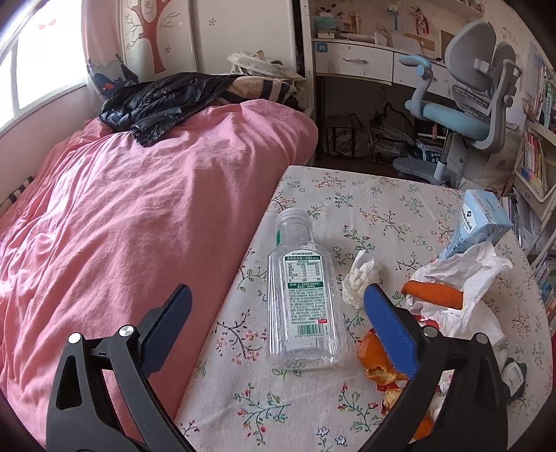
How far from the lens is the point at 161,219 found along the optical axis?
22.4 cm

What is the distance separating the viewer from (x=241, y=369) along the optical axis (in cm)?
15.1

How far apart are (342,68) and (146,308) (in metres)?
1.21

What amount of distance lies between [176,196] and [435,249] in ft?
1.17

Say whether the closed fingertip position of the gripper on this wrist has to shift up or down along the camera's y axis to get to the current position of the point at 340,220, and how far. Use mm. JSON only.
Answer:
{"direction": "up", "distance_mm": 42}

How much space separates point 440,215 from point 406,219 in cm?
8.0

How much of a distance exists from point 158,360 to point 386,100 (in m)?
1.77

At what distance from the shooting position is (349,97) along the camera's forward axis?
52.50 inches

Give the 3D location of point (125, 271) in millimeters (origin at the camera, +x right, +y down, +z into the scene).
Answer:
(-145, 43, 165)

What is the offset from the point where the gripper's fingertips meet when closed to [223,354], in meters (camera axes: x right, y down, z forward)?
(-0.046, 0.078, 0.030)

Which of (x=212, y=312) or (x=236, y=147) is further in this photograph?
(x=236, y=147)

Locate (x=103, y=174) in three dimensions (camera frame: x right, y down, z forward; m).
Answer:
(-0.328, -0.097, 0.298)

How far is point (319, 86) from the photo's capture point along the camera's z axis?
1048 millimetres

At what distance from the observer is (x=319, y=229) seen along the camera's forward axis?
0.28m

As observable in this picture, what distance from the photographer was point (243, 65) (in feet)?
2.55

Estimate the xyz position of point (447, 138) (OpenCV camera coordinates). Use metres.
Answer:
(0.760, -0.390, 0.664)

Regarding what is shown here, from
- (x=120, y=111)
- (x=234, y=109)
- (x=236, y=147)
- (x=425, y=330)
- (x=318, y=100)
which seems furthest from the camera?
(x=318, y=100)

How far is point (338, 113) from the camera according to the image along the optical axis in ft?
4.71

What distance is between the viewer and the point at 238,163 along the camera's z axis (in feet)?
1.12

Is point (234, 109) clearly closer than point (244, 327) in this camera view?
No

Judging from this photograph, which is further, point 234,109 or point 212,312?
point 234,109

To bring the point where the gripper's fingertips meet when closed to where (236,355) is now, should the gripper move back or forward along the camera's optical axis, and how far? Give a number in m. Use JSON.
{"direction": "forward", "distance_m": 0.030}

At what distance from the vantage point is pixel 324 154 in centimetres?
138.4

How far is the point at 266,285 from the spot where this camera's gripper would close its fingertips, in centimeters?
9.3

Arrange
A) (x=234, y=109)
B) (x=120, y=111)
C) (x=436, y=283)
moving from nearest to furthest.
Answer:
(x=436, y=283) → (x=234, y=109) → (x=120, y=111)

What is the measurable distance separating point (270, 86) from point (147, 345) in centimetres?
75.1

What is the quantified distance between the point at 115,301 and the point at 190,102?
612 mm
